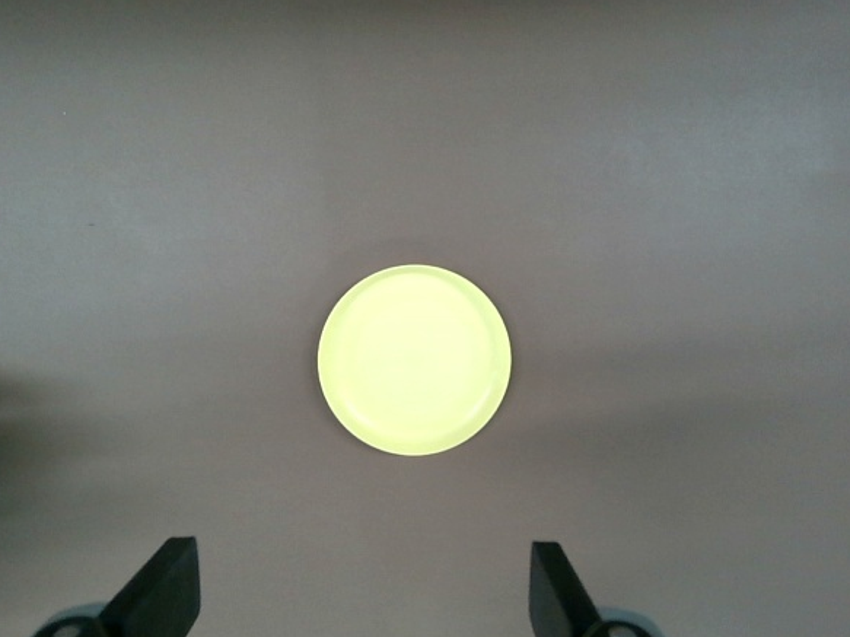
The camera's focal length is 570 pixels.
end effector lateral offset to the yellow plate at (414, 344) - Right 21 millimeters
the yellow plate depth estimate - 547 millimeters
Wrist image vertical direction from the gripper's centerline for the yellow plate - Up
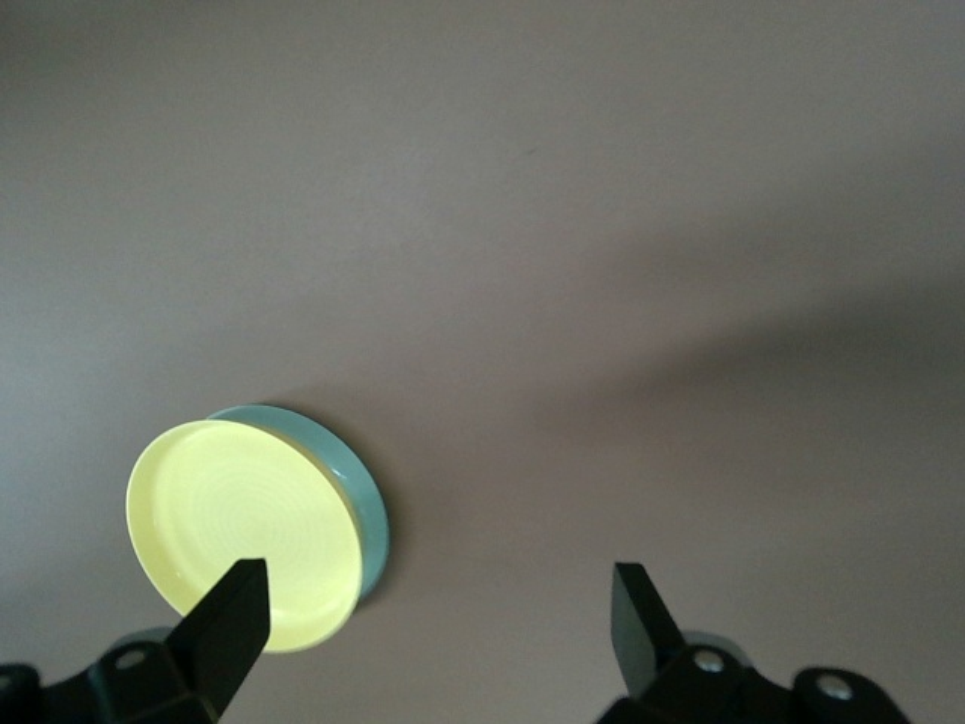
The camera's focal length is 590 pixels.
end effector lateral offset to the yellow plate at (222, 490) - Left 177 millimeters
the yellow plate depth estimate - 418 millimeters
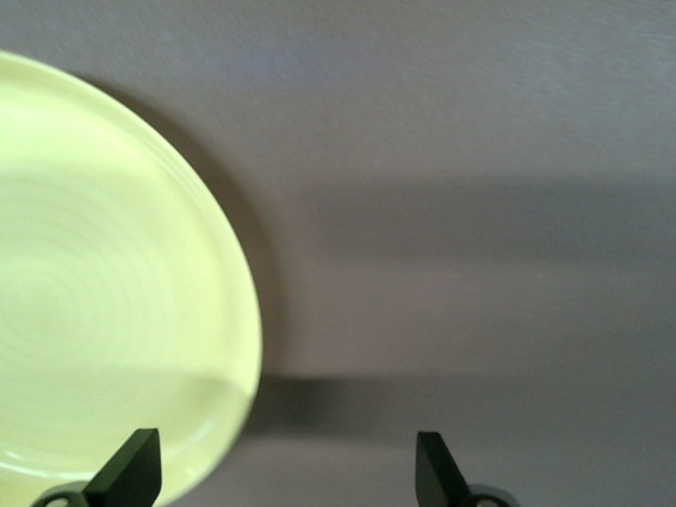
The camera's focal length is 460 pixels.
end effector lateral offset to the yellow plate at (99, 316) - Left 75 millimeters
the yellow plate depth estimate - 177 millimeters
